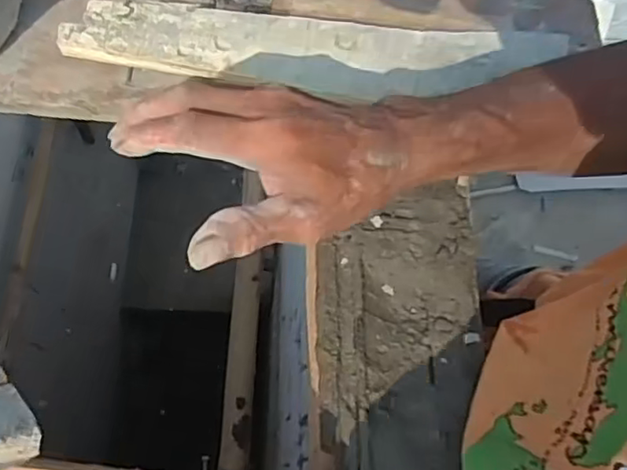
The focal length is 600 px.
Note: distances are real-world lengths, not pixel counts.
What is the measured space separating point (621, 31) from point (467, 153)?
2056 millimetres

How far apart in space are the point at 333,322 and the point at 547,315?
0.473 ft

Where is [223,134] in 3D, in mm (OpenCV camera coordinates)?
(-43, -48, 276)

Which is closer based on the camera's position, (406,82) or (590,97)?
(590,97)

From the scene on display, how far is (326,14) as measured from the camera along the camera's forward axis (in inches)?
20.14

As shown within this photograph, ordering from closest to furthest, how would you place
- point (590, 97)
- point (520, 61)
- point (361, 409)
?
1. point (590, 97)
2. point (361, 409)
3. point (520, 61)

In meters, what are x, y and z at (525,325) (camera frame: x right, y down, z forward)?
(0.141, 0.059, 0.464)

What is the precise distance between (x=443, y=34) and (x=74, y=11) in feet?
1.09

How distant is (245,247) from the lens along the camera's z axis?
28.5 cm

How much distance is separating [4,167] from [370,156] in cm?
156.4

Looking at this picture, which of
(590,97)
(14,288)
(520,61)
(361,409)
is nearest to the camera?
(590,97)

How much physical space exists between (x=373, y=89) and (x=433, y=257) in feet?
0.45

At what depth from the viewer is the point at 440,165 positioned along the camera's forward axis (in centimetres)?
32.2

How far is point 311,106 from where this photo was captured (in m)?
0.30

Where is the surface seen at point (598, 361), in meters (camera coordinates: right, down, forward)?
(0.151, 0.066, 0.376)

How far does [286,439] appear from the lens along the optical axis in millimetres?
1279

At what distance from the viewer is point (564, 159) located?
0.38 metres

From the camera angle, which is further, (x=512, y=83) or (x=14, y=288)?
(x=14, y=288)

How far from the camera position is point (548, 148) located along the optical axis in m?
0.36

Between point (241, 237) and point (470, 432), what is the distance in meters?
0.21

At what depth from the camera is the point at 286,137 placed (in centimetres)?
27.9

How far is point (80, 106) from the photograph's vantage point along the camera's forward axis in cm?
48.8
